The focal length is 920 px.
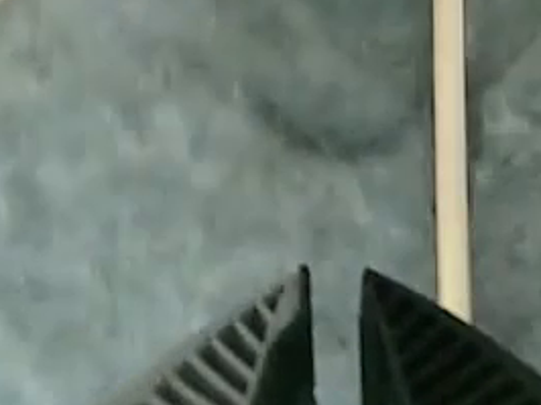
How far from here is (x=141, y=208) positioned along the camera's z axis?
0.553 ft

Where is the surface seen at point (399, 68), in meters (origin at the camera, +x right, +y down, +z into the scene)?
(0.022, -0.023, 0.159)

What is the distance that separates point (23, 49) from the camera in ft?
0.549

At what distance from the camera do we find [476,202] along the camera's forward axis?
162mm

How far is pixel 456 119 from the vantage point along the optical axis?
159 mm

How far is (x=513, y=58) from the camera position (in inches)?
6.24

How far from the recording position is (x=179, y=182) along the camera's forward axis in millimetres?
167

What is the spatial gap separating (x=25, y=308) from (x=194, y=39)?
58mm

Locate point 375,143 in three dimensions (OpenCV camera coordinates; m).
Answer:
(0.018, -0.010, 0.161)

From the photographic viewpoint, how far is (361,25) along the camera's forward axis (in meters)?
0.159

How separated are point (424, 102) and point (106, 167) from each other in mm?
57

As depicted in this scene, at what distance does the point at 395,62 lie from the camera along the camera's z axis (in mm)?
159

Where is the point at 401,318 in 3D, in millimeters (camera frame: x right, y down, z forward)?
(17, 15, 118)

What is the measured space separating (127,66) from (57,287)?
1.65 inches

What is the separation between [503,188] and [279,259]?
4.2 cm

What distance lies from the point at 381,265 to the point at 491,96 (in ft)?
0.118

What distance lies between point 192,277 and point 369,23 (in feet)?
0.179

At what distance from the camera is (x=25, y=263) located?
174 millimetres
